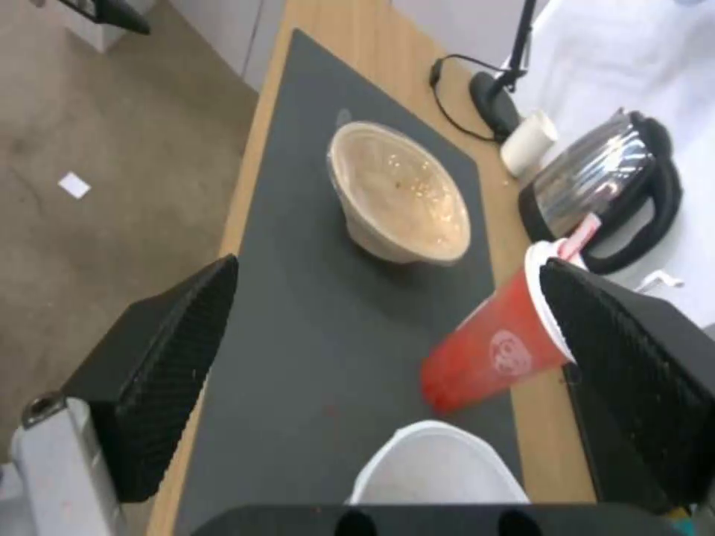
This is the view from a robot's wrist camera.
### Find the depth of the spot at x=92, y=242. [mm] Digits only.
1026

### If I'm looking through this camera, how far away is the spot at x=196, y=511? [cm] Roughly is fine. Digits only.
27

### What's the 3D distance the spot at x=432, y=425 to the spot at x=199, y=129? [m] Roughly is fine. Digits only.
1.34

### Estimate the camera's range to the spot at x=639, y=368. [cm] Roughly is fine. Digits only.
8

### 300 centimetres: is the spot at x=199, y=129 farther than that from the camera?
No

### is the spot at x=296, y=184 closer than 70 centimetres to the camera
Yes

